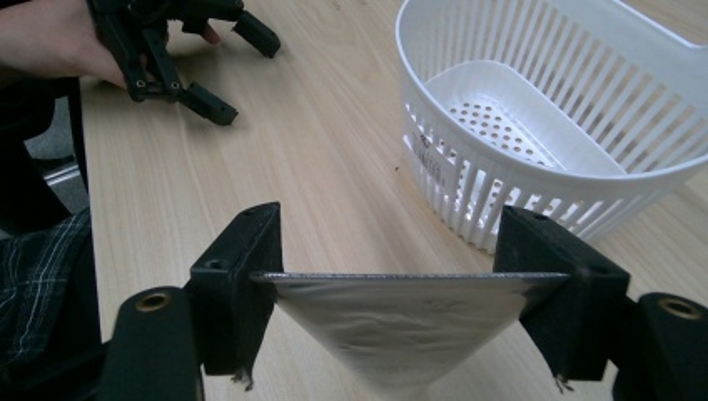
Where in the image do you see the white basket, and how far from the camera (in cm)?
[586, 126], 22.1 cm

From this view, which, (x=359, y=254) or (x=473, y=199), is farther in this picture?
(x=359, y=254)

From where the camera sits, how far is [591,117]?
0.215 m

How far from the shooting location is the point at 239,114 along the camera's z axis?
30.7cm

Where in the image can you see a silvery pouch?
[401,323]

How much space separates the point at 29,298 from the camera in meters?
0.281

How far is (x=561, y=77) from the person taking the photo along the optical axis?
0.223 metres

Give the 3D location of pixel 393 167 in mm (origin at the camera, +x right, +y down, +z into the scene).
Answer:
(29, -23, 264)

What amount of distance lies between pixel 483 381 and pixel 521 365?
23 millimetres

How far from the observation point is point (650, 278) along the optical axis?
0.682ft

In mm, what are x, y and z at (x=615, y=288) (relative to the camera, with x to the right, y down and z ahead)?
(47, 16, 65)

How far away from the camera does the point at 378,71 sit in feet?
1.035

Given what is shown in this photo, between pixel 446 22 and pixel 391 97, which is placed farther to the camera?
pixel 391 97

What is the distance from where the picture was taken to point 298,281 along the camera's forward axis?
69 mm

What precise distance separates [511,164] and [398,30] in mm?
90

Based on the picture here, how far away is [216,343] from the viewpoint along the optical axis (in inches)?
2.77

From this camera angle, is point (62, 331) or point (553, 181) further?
point (62, 331)

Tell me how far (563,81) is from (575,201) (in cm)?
11.5

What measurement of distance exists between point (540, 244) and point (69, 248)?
360 millimetres
